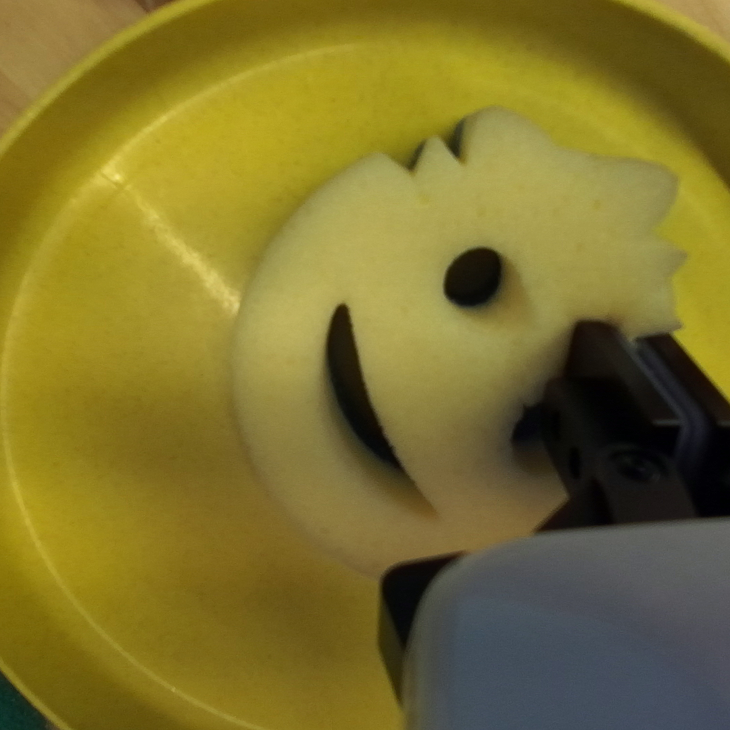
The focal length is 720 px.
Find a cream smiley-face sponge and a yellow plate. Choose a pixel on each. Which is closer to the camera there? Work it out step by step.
Cream smiley-face sponge: at (434, 270), depth ≈ 15.7 cm
Yellow plate: at (164, 614), depth ≈ 22.7 cm
Depths: 15.7 < 22.7
Closer: cream smiley-face sponge
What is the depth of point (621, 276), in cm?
15.1
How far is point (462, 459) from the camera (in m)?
0.17
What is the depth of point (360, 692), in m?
0.23
